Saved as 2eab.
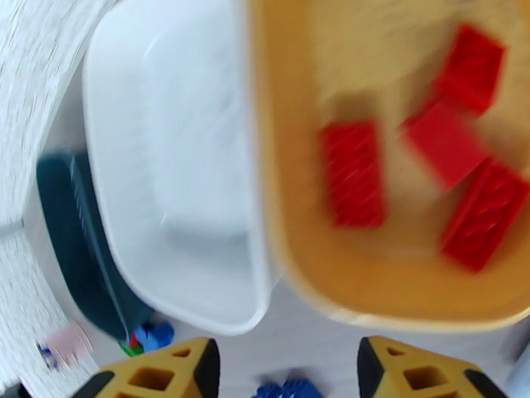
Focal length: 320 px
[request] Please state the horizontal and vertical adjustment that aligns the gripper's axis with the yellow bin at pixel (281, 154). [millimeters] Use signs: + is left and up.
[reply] (8, 31)
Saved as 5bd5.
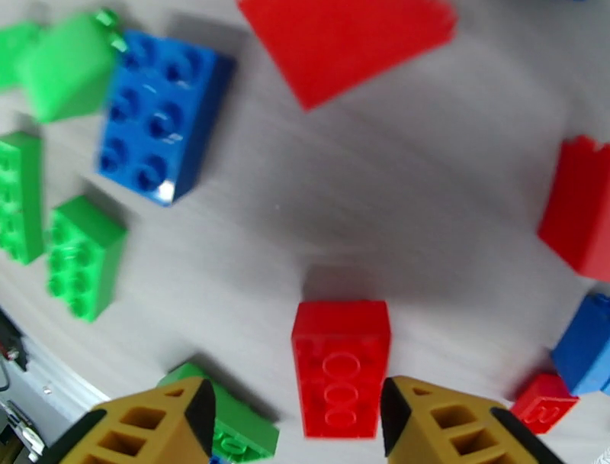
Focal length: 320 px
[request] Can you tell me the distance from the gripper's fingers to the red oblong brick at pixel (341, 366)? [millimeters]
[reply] 15
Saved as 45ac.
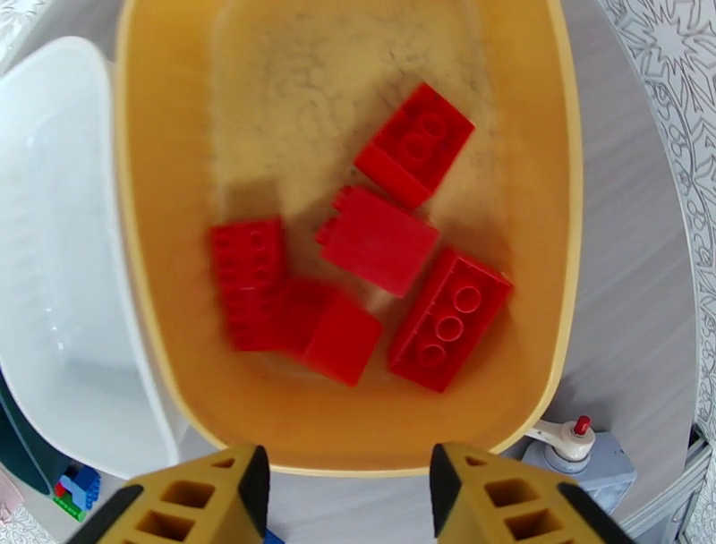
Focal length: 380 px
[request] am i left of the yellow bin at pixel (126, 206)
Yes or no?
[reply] No
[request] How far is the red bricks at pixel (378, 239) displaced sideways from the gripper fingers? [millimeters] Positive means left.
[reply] -7
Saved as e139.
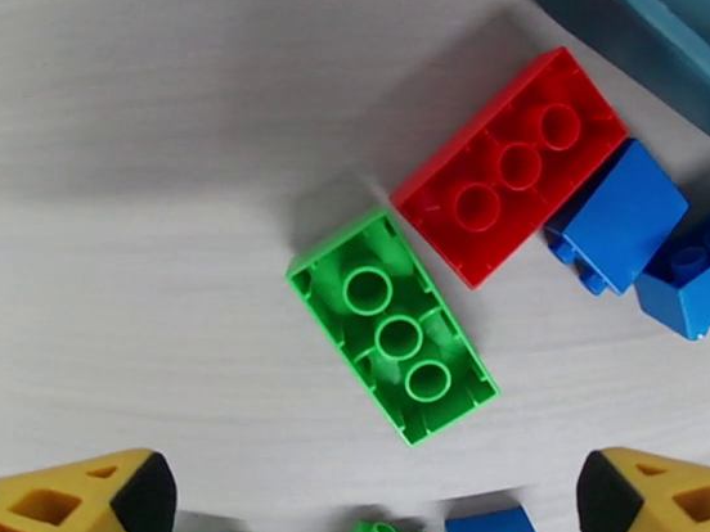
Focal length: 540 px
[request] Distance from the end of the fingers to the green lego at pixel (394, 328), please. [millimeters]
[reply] 62
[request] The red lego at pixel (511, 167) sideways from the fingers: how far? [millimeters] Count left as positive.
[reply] -39
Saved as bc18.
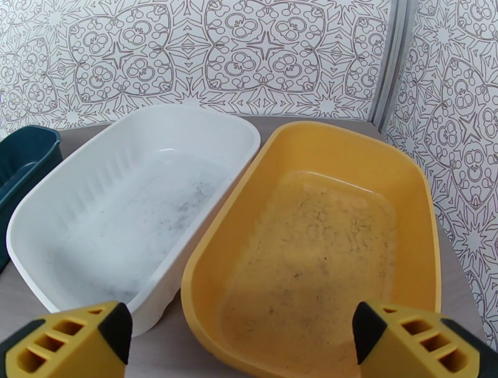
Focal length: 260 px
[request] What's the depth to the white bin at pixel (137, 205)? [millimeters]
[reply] 253
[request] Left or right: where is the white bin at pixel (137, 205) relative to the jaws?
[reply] left
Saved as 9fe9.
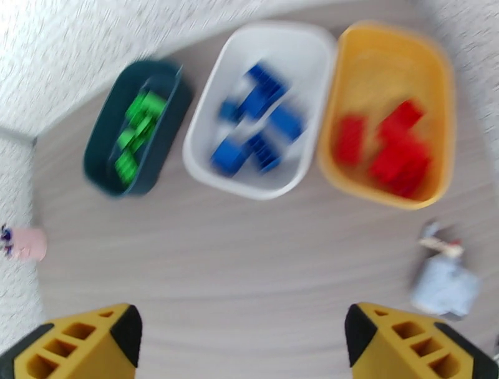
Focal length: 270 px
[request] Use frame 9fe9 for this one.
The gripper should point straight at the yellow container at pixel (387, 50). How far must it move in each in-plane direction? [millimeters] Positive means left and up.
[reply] (-212, 136)
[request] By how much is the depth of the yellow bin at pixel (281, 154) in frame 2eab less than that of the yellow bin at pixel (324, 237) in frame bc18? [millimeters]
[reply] 77
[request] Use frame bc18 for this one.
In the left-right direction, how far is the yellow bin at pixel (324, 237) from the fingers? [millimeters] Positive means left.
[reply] -70
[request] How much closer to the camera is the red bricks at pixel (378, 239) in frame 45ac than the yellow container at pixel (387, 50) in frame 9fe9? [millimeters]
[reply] 167
